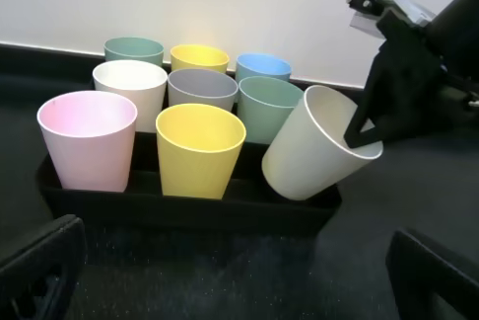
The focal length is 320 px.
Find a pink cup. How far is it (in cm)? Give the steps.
Pixel: (89, 137)
Endpoints: (43, 137), (133, 143)
Apparent size = sqrt((133 - 43)^2 + (143 - 137)^2) = 90 px
True size: about 6.8 cm
Distance = focal length * true size / apparent size = 320 * 6.8 / 90 = 24.2 cm
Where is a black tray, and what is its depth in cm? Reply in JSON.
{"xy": [197, 210], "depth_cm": 26.6}
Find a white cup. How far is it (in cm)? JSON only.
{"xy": [311, 147], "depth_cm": 24.6}
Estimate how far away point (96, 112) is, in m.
0.284
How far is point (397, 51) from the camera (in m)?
0.208
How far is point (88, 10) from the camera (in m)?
0.437
